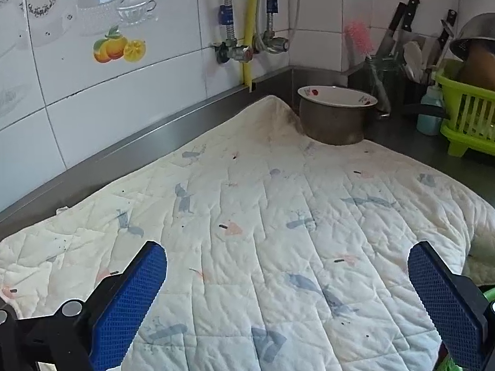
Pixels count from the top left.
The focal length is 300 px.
If someone dragged the metal pot located at 334,113 to the white quilted cloth located at 285,345, would that drag bring the object closer to the camera or farther from it?
A. closer B. farther
=> A
Is a finger opening of 9 cm too small for the metal pot located at 334,113?
A. No B. Yes
=> B
In the image, does the white quilted cloth located at 285,345 appear up or down from the metal pot located at 334,113?
A. down B. up
=> A
